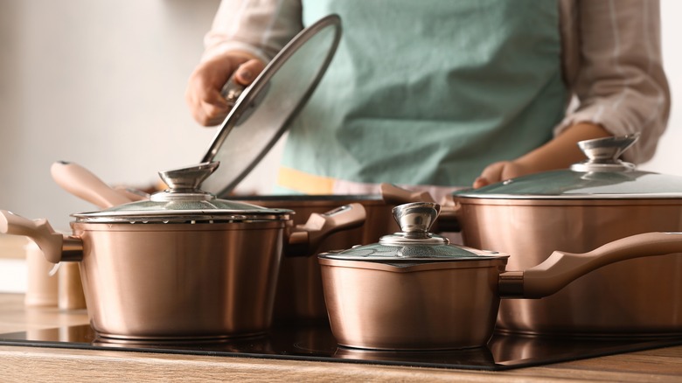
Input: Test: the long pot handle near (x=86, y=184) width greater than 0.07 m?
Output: no
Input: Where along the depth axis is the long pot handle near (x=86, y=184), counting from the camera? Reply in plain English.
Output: From where the picture was taken, the long pot handle near (x=86, y=184) is about 1.47 m away.
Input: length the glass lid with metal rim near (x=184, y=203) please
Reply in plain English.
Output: End to end, the glass lid with metal rim near (x=184, y=203) spans about 0.20 m.
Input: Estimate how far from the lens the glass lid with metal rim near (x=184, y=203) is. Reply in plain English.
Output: The photo places the glass lid with metal rim near (x=184, y=203) at a depth of 1.27 m.
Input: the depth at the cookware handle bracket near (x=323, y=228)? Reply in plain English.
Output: The distance between the camera and the cookware handle bracket near (x=323, y=228) comes out to 1.36 m.
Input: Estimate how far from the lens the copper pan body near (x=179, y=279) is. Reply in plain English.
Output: From the viewpoint of this photo, the copper pan body near (x=179, y=279) is 1.24 m away.
